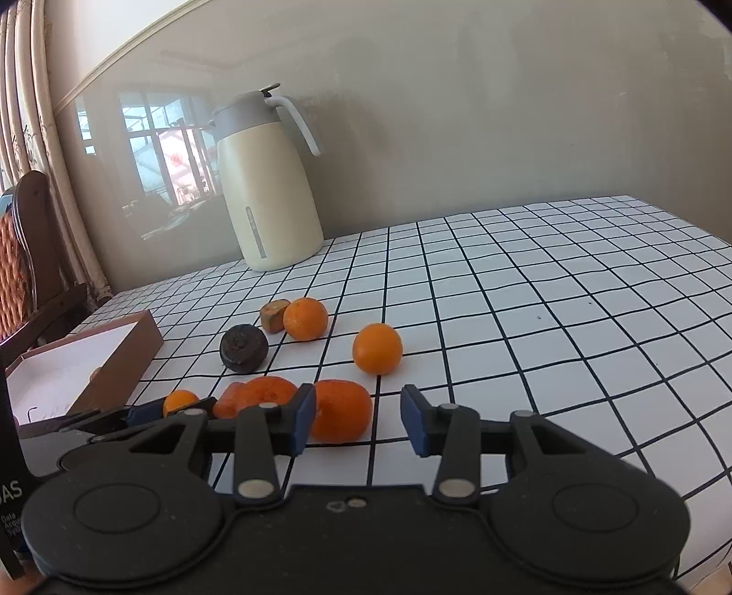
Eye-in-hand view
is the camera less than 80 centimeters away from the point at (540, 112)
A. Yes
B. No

A

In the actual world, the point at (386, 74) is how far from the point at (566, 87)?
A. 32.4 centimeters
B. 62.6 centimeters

A

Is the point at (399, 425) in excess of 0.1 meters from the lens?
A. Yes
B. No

A

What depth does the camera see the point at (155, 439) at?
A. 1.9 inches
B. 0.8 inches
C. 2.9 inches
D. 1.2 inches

C

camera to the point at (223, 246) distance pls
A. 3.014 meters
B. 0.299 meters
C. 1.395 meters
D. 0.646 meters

D

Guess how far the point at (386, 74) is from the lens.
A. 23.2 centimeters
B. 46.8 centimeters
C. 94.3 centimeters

B

